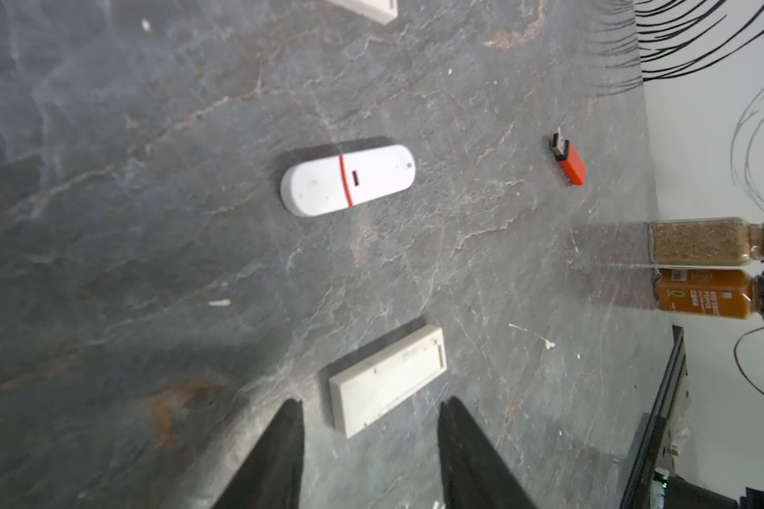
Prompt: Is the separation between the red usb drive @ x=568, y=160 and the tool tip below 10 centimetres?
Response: No

